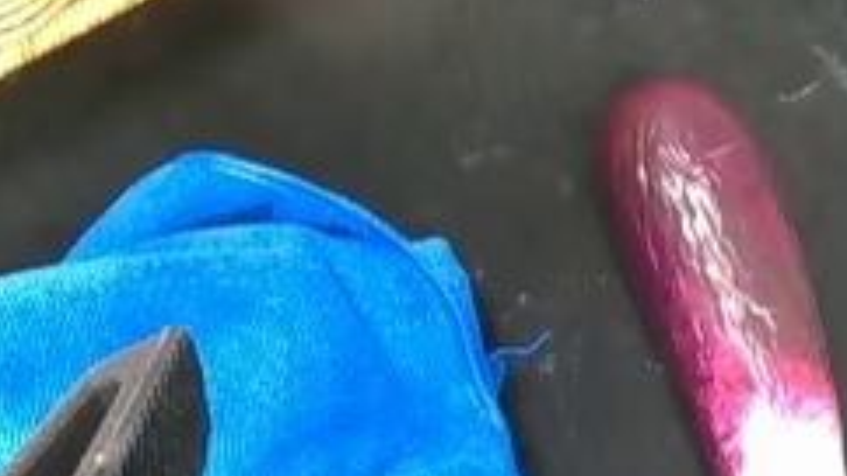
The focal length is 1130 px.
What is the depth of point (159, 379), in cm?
10.7
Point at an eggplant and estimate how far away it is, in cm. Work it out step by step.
Pixel: (705, 236)
Endpoints: (695, 423), (830, 375)
Size in pixels = √((830 - 695)² + (423 - 375)²) = 143 px
Real size ≈ 3.5 cm
Distance = focal length × real size / size in pixels = 1130 × 3.5 / 143 = 27.7 cm
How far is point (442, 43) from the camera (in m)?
0.32
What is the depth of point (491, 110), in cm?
31.9
